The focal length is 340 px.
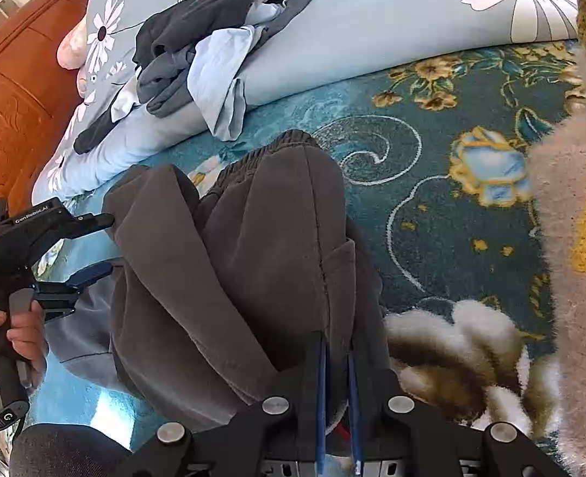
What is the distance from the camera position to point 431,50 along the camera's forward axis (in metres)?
0.305

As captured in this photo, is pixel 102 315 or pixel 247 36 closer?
pixel 102 315

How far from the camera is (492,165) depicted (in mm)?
226

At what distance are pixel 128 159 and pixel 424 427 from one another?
0.588 metres

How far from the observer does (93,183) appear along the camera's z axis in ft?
1.921

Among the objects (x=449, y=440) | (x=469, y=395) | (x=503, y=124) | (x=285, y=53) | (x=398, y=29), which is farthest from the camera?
(x=285, y=53)

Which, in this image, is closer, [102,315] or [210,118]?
[102,315]

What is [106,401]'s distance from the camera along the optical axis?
322mm

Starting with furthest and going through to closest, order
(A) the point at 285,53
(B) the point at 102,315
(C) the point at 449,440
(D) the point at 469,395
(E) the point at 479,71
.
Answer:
1. (A) the point at 285,53
2. (B) the point at 102,315
3. (E) the point at 479,71
4. (D) the point at 469,395
5. (C) the point at 449,440

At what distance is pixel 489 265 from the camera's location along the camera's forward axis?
194 mm

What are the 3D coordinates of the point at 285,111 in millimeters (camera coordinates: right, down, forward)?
(-12, -155, 389)

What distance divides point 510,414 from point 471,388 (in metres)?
0.031

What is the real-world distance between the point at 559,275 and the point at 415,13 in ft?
1.156

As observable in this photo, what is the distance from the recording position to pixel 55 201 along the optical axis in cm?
24.2

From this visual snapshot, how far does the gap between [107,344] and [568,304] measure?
1.366ft

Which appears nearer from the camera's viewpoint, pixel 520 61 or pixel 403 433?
pixel 403 433

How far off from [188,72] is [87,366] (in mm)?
421

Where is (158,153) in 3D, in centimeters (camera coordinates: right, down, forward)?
(-22.7, -14.3, 51.6)

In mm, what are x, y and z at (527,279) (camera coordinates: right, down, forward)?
(150, 25, 176)

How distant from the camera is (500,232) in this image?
0.655ft

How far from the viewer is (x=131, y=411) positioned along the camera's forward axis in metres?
0.293

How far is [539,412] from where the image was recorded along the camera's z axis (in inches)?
5.31

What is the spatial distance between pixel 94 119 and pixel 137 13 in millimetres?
380
